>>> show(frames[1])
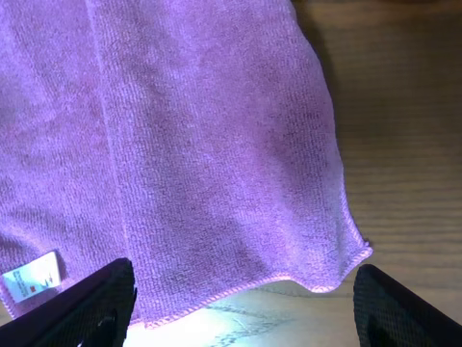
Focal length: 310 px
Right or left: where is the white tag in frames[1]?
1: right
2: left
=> 2
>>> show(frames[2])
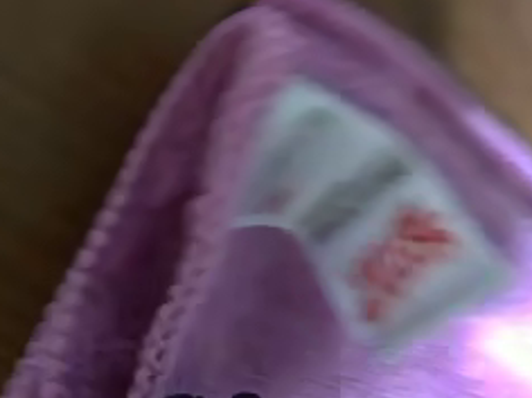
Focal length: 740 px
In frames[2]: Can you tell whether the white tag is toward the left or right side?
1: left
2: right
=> 2
